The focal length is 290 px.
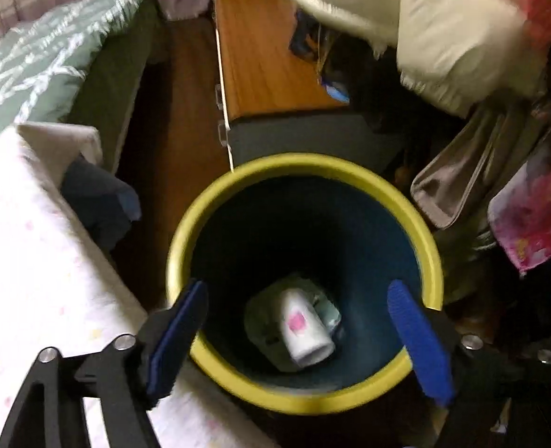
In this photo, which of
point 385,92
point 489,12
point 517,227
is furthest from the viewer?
point 385,92

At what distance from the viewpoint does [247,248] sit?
0.35 m

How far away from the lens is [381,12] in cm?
21.8

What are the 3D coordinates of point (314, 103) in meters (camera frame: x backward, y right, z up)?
(-0.538, 0.076, 0.239)

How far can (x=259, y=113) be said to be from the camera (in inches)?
20.56

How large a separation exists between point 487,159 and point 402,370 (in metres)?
0.22

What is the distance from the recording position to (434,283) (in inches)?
8.80

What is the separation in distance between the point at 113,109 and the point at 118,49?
29.5 cm

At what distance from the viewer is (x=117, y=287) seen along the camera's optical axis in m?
0.23

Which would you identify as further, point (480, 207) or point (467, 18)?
point (480, 207)

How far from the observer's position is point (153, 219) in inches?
43.43

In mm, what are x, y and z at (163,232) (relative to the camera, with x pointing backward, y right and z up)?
(-1079, -436, -34)

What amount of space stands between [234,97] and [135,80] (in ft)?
2.99

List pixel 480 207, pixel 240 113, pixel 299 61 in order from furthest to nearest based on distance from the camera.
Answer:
pixel 299 61
pixel 240 113
pixel 480 207

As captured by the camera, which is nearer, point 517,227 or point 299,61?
point 517,227

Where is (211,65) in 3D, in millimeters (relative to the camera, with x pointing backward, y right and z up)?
(-1700, -445, 1048)

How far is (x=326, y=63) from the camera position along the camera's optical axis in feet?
1.71

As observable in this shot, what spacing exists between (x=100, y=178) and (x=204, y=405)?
364mm

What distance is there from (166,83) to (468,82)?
1.82m

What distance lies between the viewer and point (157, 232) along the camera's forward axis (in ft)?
3.52

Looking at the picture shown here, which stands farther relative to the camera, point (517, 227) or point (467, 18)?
point (517, 227)

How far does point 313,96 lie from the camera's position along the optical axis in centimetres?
55.1

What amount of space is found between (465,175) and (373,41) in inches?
7.36
